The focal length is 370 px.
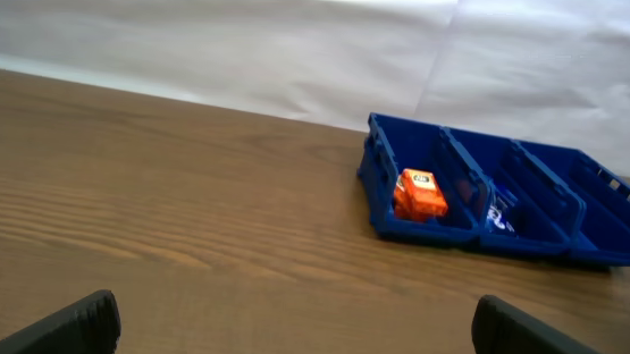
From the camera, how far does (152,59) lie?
1.797 feet

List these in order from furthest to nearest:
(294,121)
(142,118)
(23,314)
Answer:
(294,121)
(142,118)
(23,314)

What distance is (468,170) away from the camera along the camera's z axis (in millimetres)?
400

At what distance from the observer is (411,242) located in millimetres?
403

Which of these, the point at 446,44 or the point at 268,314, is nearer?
the point at 268,314

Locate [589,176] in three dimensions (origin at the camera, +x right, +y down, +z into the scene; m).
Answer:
(0.339, 0.000, 0.479)

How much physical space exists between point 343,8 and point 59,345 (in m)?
0.526

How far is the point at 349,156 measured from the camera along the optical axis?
54.5 centimetres

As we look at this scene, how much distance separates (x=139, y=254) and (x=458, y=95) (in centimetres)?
50.8

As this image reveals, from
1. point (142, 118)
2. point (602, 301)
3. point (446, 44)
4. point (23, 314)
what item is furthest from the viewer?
point (446, 44)

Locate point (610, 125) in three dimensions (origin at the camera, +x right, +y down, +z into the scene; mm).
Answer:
(477, -83, 630)

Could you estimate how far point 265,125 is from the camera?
1.865ft

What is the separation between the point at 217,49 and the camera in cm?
54.1

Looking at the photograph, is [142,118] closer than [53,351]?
No

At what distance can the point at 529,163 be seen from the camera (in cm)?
45.7

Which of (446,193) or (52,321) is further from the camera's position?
(446,193)

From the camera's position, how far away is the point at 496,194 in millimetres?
478

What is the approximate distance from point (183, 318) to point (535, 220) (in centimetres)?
39.3

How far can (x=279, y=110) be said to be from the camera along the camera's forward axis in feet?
1.946

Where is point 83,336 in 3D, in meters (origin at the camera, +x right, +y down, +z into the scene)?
(-0.055, 0.038, 0.082)

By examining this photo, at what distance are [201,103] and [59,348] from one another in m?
0.548

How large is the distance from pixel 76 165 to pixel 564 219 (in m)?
0.527
